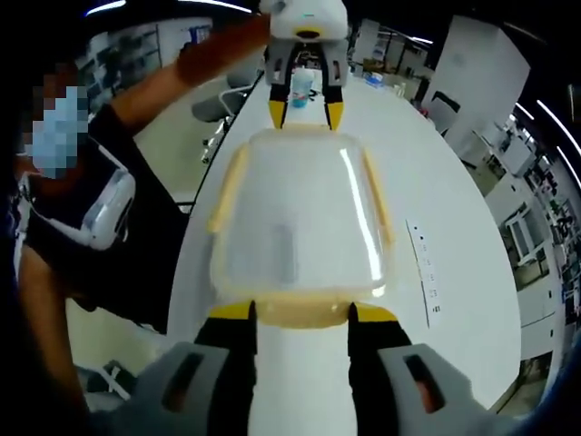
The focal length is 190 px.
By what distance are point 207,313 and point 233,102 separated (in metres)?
1.583

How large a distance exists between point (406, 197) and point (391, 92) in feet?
4.488

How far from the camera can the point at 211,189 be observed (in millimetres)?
466

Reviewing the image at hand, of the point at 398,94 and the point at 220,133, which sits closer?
the point at 398,94

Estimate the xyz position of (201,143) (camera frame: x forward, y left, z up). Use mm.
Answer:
(1750, 1072, 841)

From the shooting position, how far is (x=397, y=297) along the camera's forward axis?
35.3 centimetres

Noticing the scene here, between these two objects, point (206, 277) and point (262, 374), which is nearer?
point (262, 374)

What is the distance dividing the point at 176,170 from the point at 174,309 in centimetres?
167.8

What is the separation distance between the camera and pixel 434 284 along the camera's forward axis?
1.214 ft

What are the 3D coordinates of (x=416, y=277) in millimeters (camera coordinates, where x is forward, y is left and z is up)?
(381, -276, -135)

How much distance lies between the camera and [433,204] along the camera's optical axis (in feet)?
1.706

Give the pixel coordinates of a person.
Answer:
(82, 209)

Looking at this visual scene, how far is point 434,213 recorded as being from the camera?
49.9 cm

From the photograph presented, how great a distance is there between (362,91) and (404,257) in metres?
1.241

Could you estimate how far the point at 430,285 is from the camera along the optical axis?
369 mm

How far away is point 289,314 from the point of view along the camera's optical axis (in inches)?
4.41

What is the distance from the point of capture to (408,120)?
2.952 feet

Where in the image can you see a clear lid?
(296, 227)

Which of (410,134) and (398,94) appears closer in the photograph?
(410,134)
